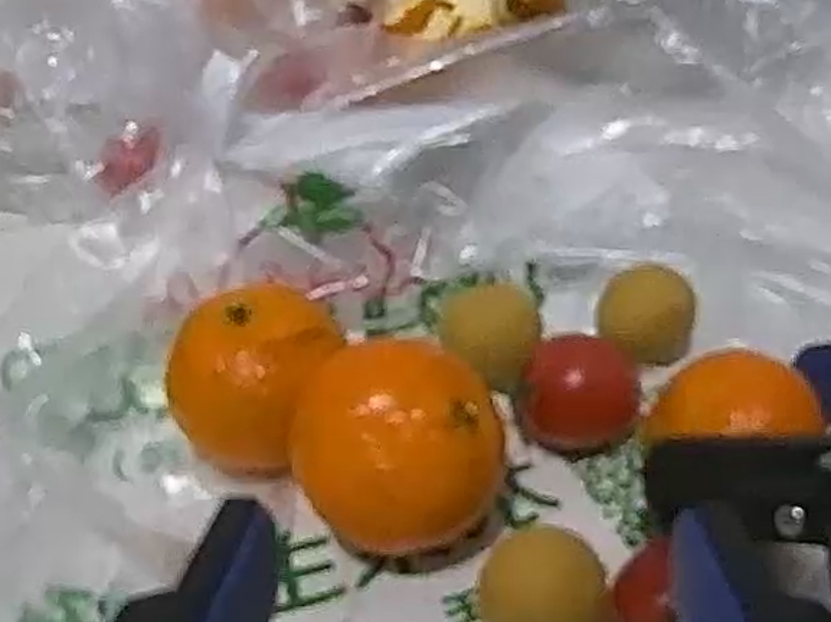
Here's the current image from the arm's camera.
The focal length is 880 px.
the big orange near column 398, row 439_width: 4 centimetres.
Euclidean distance the red cherry tomato near column 582, row 393 to the big orange near column 398, row 439: 5 centimetres.
range to the red cherry tomato near column 582, row 393: 20 centimetres.
